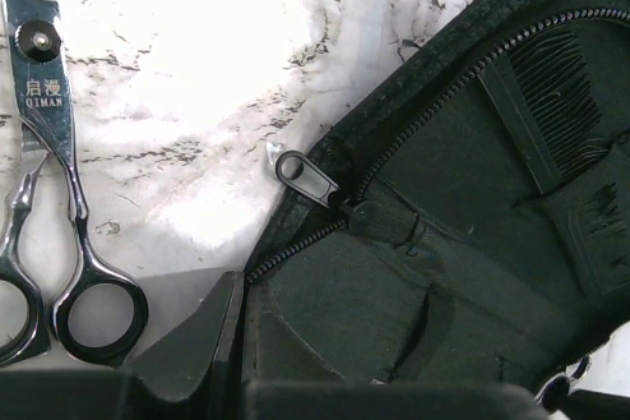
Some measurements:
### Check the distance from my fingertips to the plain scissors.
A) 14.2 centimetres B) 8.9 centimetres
B

